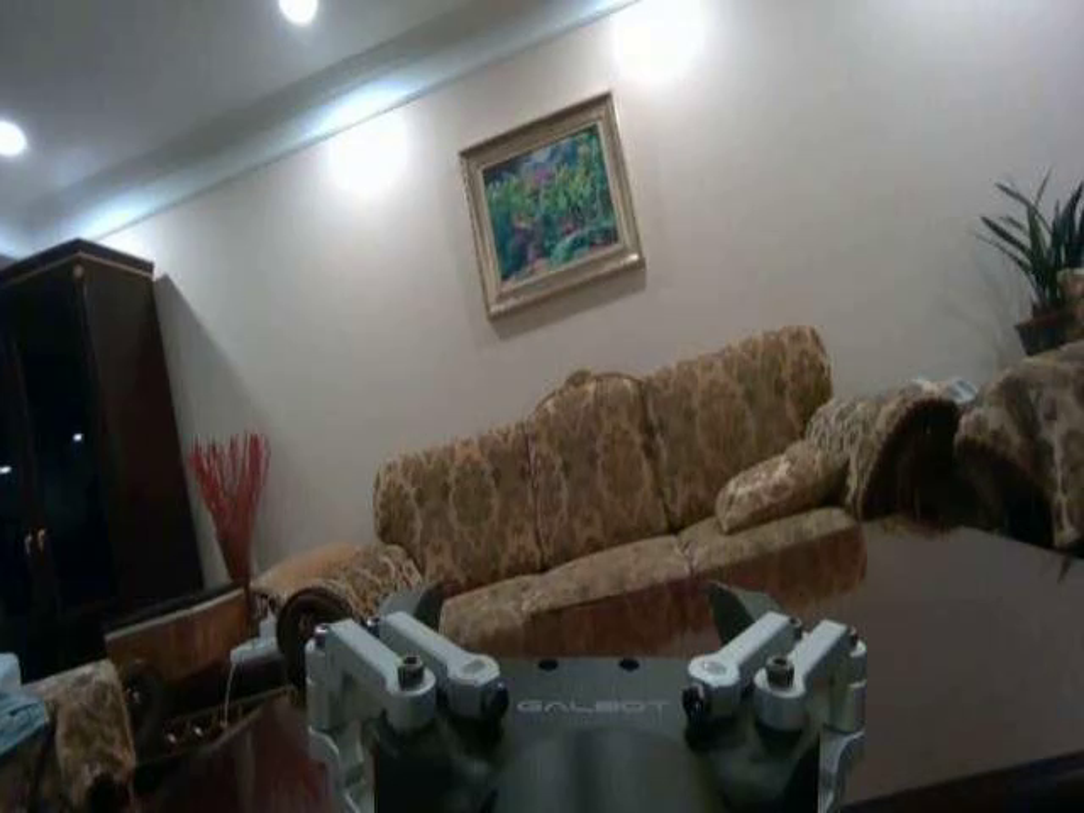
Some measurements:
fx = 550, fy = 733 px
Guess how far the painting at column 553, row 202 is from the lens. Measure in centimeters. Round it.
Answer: Depth: 275 centimeters.
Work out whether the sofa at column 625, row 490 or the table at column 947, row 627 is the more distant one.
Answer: The sofa is the more distant one.
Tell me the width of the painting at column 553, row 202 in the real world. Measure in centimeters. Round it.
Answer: 80 centimeters
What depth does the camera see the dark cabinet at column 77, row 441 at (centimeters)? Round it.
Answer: Around 265 centimeters.
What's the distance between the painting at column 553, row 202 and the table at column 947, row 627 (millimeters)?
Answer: My estimate is 2312 millimeters.
